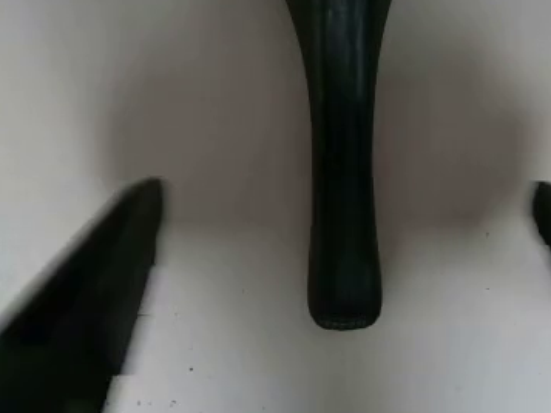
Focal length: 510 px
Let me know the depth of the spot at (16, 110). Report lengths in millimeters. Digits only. 143
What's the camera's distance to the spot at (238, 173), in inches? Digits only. 5.7
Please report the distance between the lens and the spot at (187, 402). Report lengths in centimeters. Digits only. 16.7
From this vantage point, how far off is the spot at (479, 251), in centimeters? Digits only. 14.8
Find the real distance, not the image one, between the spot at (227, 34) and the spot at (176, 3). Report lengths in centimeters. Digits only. 1.5
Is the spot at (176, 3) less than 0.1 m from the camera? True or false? False.
